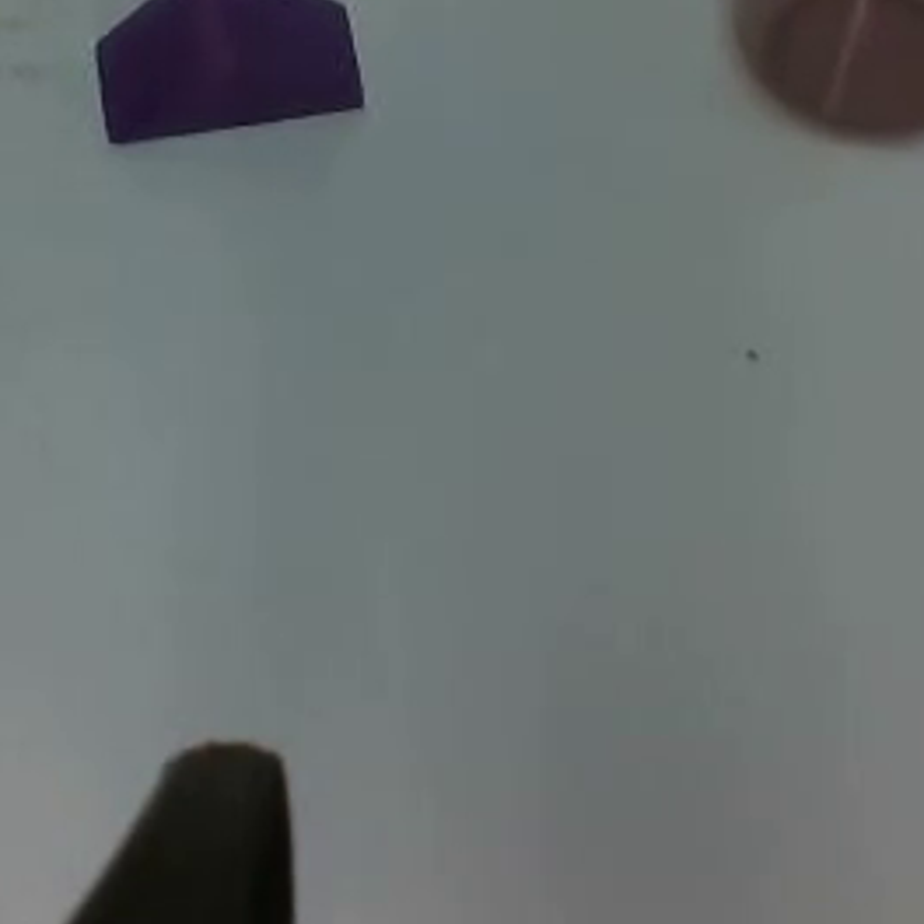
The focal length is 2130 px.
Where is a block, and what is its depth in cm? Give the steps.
Location: (225, 54)
Edges: (97, 61), (349, 23)
Size in pixels = √((349 - 97)² + (61 - 23)²) = 255 px
Real size ≈ 5.9 cm
Depth = focal length · real size / size in pixels = 2130 · 5.9 / 255 = 49.3 cm
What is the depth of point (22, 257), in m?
0.470
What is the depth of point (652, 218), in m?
0.473
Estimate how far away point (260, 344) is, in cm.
46.0
